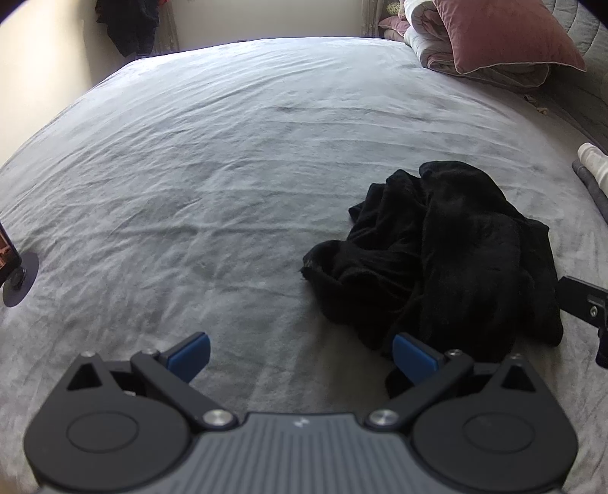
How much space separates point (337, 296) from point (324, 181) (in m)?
0.16

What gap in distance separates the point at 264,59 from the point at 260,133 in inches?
22.84

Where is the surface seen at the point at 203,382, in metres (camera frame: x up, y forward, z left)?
(-0.076, 0.172, 0.065)

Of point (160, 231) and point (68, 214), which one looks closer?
point (160, 231)

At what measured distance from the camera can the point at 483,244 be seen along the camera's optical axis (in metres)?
0.17

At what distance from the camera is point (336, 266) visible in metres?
0.18

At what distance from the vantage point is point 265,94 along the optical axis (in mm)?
481

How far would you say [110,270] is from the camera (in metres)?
0.23

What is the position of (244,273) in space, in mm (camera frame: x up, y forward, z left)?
(-5, 226, 45)

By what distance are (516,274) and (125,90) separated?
115.7 centimetres

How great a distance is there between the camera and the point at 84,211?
11.76 inches

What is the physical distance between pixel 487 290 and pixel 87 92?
1.66m

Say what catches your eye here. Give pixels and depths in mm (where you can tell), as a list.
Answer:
- round stand (15, 274)
- grey bed sheet (213, 160): 335 mm
- crumpled black garment (448, 258): 164 mm

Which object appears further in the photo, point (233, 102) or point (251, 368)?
point (233, 102)

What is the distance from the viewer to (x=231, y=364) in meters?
0.18

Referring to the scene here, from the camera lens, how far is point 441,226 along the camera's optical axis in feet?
0.57

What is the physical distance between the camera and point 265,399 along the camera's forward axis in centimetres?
16.6

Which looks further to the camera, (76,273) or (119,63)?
(119,63)
